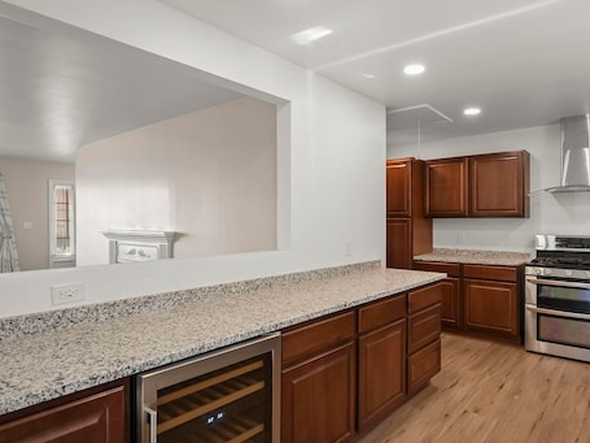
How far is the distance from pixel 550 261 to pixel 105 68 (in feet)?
15.0

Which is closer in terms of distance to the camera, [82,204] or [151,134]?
[151,134]

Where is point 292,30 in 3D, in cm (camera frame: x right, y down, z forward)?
(-1, -113, 231)

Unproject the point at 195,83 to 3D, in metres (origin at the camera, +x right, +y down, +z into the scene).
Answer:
(-0.81, -1.15, 3.35)

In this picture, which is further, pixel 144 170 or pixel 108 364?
pixel 144 170

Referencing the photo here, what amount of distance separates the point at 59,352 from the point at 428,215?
168 inches

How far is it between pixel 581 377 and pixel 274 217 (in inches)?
118

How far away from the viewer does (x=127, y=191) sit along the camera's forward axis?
5.59 m

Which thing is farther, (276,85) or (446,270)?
(446,270)

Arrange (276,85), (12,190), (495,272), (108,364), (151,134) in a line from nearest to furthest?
(108,364)
(276,85)
(495,272)
(151,134)
(12,190)

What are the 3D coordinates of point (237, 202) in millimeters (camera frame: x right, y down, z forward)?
(-524, -187, 3801)

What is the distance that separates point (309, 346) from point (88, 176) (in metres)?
5.91

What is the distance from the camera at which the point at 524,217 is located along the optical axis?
424 centimetres

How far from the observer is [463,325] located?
4.29 metres

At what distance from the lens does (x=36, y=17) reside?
1746 millimetres

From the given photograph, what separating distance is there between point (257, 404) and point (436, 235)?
407cm

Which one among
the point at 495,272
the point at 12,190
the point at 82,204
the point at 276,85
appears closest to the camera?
the point at 276,85

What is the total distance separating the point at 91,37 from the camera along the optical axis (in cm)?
190

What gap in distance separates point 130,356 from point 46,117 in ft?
14.8

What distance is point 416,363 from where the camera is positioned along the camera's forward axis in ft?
9.03

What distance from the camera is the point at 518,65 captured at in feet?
8.46

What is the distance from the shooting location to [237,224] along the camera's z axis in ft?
12.5

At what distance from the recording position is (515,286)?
389 cm
